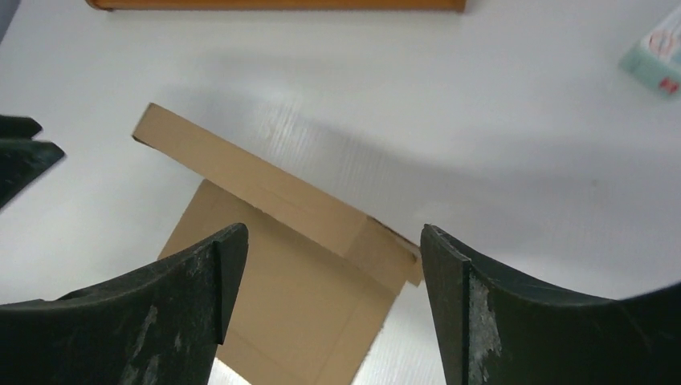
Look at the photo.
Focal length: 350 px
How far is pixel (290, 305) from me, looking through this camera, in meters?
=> 0.343 meters
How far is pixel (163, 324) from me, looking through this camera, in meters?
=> 0.081 meters
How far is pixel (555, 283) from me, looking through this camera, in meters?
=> 0.296 meters
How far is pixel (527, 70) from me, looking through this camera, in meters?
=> 0.337 meters
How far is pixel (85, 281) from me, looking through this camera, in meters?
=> 0.403 meters
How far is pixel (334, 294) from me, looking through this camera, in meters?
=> 0.336 meters
